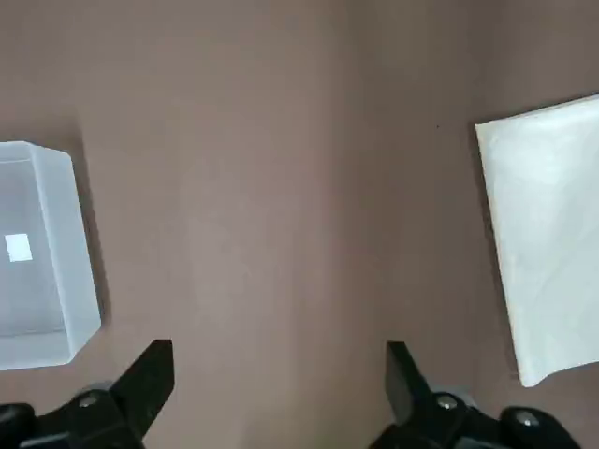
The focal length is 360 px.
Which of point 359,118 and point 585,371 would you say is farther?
point 585,371

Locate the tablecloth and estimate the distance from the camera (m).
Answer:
[543,235], 0.618 m

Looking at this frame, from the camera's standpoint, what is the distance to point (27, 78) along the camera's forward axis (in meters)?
0.562

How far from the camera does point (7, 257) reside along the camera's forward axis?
600mm

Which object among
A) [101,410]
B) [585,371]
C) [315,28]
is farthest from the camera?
[585,371]

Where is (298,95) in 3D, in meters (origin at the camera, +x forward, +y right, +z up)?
(0.578, -0.005, 0.214)

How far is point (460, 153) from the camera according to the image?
23.61 inches

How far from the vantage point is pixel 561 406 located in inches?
26.66

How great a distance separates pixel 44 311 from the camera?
24.24 inches

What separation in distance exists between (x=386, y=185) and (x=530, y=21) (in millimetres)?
342

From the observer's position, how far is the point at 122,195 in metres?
0.594

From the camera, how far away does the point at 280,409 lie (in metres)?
0.660

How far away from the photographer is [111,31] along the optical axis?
55.6cm

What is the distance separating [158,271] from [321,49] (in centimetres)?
45.1

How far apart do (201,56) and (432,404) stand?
23.54 inches

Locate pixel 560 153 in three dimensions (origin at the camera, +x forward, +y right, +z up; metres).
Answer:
(0.598, 0.430, 0.126)

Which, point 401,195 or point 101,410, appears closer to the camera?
point 101,410

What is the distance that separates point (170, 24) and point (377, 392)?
2.333ft
